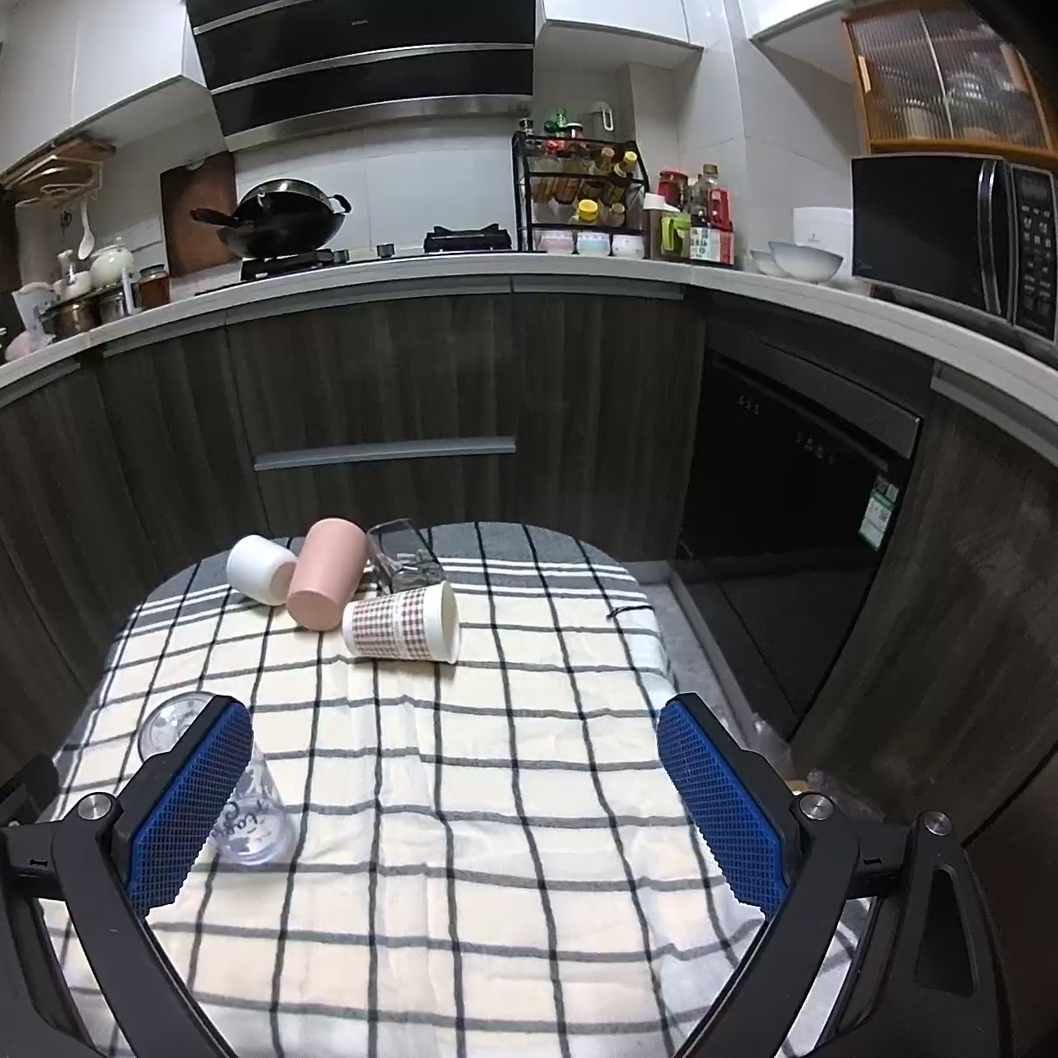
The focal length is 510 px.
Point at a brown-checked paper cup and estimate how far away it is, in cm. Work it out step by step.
Position in the image: (416, 623)
Opposite edges: (394, 593), (407, 660)
Apparent size = √((407 - 394)² + (660 - 593)²) = 68 px
Real size ≈ 5.9 cm
Depth = focal length × real size / apparent size = 510 × 5.9 / 68 = 44.2 cm
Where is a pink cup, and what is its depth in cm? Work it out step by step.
Position in the image: (330, 565)
Opposite edges: (297, 564), (356, 585)
Apparent size = √((356 - 297)² + (585 - 564)²) = 63 px
Real size ≈ 6.4 cm
Depth = focal length × real size / apparent size = 510 × 6.4 / 63 = 51.8 cm
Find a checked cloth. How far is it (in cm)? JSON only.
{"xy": [498, 875], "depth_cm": 28.0}
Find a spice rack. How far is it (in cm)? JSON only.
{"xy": [535, 210], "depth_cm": 117.9}
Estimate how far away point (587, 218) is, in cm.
106.8
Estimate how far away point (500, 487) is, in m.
1.121
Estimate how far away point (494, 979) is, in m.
0.218
